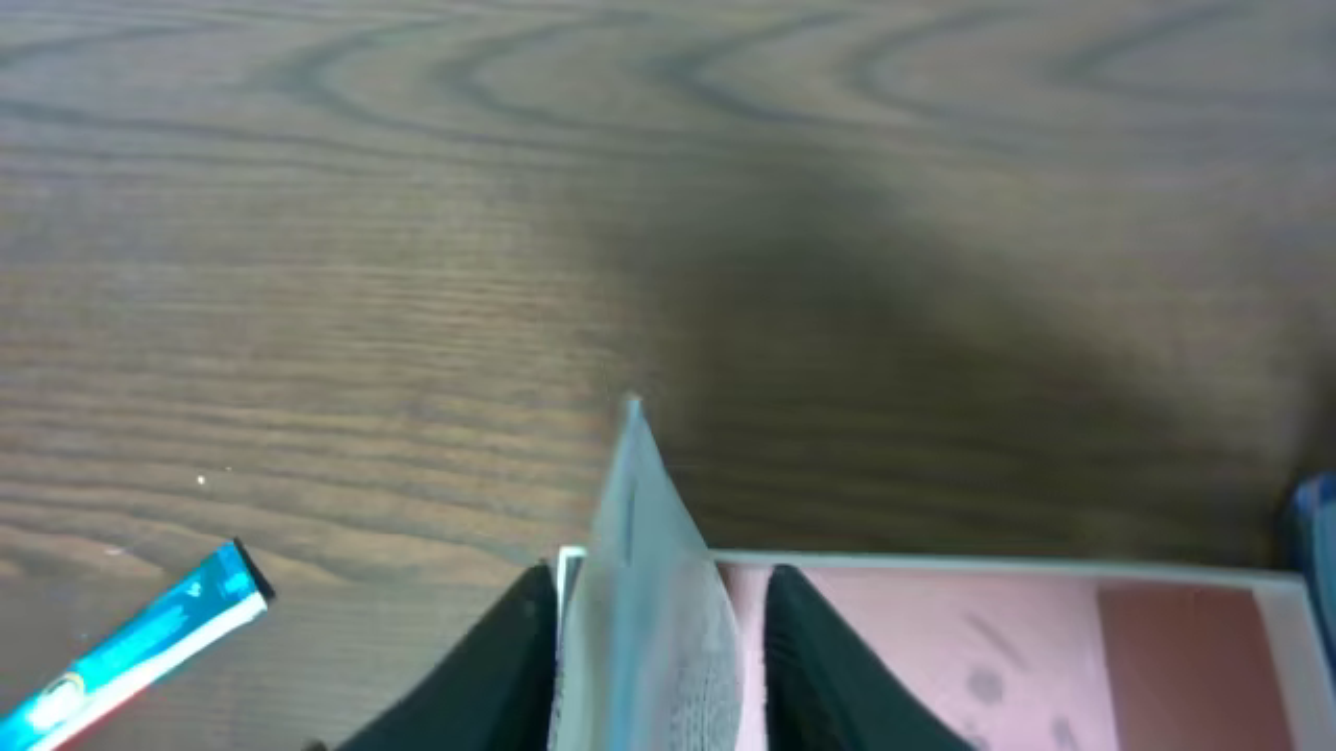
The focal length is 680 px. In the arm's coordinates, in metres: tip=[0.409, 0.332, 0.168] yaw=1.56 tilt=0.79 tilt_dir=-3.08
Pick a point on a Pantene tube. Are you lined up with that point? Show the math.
Pantene tube: at (216, 601)
Spot straight below the gripper: (699, 625)
Offset right in the picture ≈ -0.187 m
Offset up in the picture ≈ 0.006 m
Picture right, in the arm's axes = (cos(yaw), sin(yaw)) = (cos(1.56), sin(1.56)) = (0.011, 1.000)
Picture up, in the arm's axes = (-sin(yaw), cos(yaw)) = (-1.000, 0.011)
Move = offset right × picture right + offset up × picture up = -0.187 × (0.011, 1.000) + 0.006 × (-1.000, 0.011) = (-0.008, -0.187) m
Target = tip + move = (0.409, 0.332) + (-0.008, -0.187) = (0.401, 0.145) m
Length of the move = √((-0.008)² + (-0.187)²) = 0.187 m
Lined up (within 0.02 m)? 0.187 ≥ 0.02, so no
